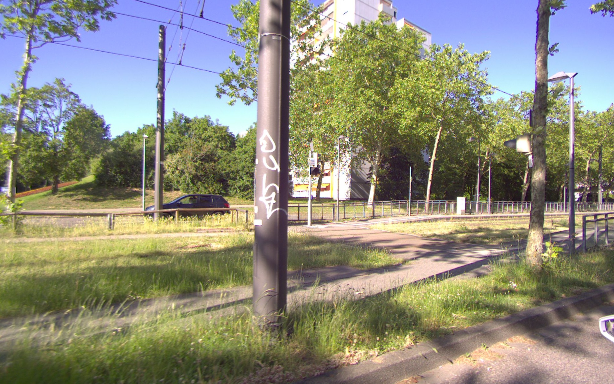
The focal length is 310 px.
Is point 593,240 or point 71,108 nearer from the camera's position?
point 593,240

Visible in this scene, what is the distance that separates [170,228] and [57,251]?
16.7 feet

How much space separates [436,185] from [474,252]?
166ft

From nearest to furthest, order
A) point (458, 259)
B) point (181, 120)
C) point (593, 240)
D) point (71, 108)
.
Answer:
1. point (458, 259)
2. point (593, 240)
3. point (71, 108)
4. point (181, 120)

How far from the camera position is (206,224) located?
13919mm

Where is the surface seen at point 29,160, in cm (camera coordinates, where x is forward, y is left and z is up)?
(2823, 2510, 293)

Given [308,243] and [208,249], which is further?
[308,243]

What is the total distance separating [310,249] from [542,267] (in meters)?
4.34

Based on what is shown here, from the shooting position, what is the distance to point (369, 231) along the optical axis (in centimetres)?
1214

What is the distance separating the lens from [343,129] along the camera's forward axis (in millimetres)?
31706

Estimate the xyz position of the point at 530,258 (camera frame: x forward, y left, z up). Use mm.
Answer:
(5412, -3806, -1054)

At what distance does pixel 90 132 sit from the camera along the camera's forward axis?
108ft

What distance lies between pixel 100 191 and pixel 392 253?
35.4m

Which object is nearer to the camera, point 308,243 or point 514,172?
point 308,243

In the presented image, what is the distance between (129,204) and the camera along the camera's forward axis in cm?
3109

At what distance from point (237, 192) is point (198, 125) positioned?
13.1 m

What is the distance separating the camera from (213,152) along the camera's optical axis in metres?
40.6

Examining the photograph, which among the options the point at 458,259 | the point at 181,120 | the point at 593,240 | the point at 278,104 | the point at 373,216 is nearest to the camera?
the point at 278,104

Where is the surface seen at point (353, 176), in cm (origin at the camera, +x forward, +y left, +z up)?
(5940, -829, 324)

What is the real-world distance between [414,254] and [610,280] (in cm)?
332

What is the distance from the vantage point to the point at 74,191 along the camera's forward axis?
1307 inches

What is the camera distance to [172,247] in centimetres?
802

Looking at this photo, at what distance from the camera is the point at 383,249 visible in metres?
7.55
